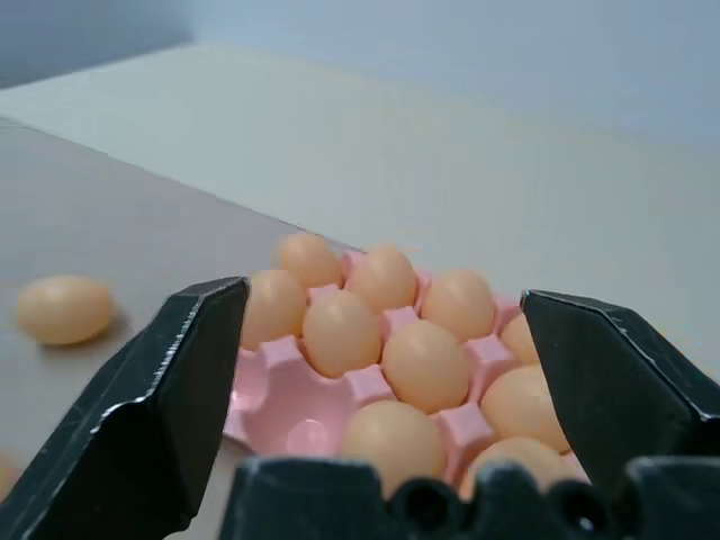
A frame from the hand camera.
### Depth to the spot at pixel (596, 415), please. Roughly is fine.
roughly 3 inches

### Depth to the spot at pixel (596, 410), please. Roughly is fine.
roughly 3 inches

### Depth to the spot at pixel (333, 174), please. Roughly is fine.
roughly 17 inches

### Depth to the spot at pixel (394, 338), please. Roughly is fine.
roughly 8 inches

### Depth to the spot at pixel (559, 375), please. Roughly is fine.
roughly 3 inches

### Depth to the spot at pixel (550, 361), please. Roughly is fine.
roughly 4 inches

